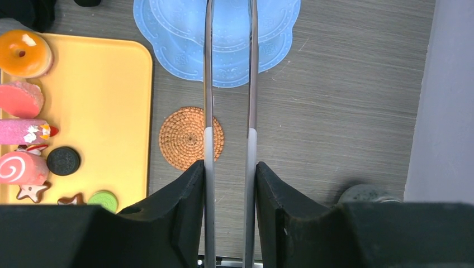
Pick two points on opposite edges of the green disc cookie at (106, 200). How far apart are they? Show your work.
Real size ≈ 4.0 cm
Edge pixels: (92, 195), (117, 204)
Size in the image = √((117 - 92)² + (204 - 195)²) = 27 px
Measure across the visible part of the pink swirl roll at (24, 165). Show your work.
Real size ≈ 4.6 cm
Edge pixels: (24, 152), (24, 184)
Size in the image = 184 - 152 = 32 px
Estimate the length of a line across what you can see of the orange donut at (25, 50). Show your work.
Real size ≈ 6.6 cm
Edge pixels: (26, 31), (26, 77)
Size in the image = 77 - 31 = 46 px
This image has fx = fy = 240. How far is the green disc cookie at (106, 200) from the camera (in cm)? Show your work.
Distance from the camera = focal length · real size / size in the image = 240 · 4.0 / 27 = 35.6 cm
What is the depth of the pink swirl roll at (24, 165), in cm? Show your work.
Distance from the camera = focal length · real size / size in the image = 240 · 4.6 / 32 = 34.5 cm
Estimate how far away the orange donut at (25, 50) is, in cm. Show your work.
Distance from the camera = focal length · real size / size in the image = 240 · 6.6 / 46 = 34.4 cm
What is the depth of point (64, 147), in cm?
37.3
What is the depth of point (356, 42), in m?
0.429
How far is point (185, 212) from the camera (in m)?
0.081
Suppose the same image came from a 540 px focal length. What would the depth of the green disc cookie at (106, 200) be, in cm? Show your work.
Distance from the camera = focal length · real size / size in the image = 540 · 4.0 / 27 = 80.0 cm
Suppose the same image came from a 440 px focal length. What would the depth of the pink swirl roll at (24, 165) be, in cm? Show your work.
Distance from the camera = focal length · real size / size in the image = 440 · 4.6 / 32 = 63.2 cm
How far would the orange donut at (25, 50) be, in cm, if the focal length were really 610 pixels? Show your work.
Distance from the camera = focal length · real size / size in the image = 610 · 6.6 / 46 = 87.5 cm
